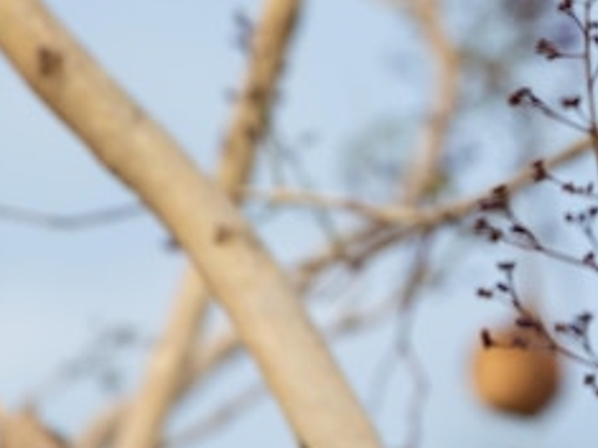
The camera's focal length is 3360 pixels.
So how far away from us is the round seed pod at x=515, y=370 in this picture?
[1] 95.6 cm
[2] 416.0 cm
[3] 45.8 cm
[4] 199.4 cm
4
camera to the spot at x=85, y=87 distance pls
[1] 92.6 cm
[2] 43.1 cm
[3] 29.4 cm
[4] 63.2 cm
1
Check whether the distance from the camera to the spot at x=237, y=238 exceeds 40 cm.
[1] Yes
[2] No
1
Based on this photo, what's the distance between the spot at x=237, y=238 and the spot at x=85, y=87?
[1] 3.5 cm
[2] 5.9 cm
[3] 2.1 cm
2
